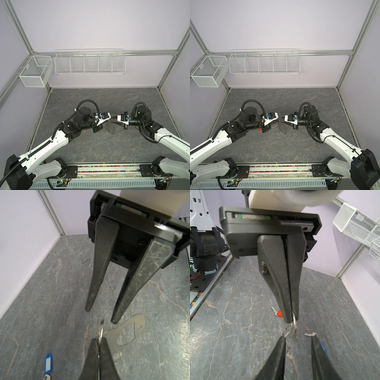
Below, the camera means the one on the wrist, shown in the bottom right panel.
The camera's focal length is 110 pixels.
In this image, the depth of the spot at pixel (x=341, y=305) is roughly 557 mm.
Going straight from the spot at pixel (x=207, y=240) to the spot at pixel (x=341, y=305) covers 623 mm.
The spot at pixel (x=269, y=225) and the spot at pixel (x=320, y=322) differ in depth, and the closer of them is the spot at pixel (x=269, y=225).
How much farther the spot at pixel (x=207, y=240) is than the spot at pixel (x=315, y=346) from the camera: 254 mm.
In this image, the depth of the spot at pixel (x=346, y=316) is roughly 508 mm.
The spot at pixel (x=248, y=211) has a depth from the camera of 98 mm.
